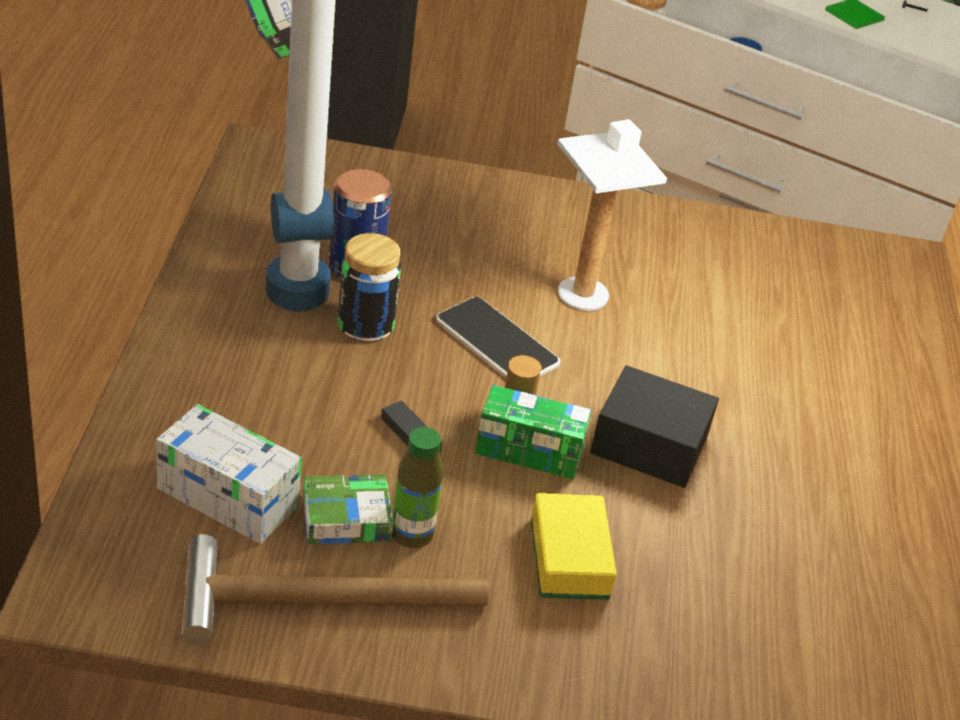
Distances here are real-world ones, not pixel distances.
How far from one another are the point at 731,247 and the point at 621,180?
12.93 inches

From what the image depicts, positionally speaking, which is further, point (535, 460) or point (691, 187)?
point (691, 187)

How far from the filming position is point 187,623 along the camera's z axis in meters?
1.370

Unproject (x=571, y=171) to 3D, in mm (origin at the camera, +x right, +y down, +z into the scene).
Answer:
(227, -468, 3799)

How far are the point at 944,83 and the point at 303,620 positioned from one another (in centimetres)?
191.1

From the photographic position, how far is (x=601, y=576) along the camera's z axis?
4.788 feet

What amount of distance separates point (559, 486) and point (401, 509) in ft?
0.650

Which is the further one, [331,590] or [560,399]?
[560,399]

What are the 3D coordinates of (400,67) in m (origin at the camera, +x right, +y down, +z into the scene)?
(-0.186, -0.685, 3.583)

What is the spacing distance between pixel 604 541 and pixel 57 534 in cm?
52.5

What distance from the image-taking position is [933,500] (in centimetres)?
164.9

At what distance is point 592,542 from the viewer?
148.7cm

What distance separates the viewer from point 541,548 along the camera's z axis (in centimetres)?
148.1

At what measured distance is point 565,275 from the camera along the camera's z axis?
6.155 feet

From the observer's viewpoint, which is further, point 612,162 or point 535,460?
point 612,162

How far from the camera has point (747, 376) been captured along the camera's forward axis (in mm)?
1770

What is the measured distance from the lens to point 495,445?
5.251ft
